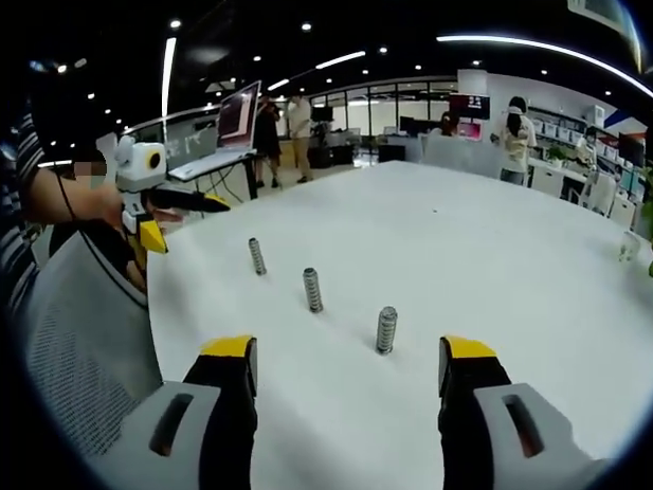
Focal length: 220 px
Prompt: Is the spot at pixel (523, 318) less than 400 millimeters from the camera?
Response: Yes.

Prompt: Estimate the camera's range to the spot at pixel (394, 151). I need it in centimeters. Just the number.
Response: 421.0

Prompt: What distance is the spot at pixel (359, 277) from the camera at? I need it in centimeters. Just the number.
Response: 30.6

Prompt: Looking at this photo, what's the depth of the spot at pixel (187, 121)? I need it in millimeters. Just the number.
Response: 4002

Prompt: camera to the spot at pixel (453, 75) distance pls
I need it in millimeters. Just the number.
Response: 3219

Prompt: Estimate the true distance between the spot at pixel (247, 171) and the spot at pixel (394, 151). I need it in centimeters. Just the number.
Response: 409.0

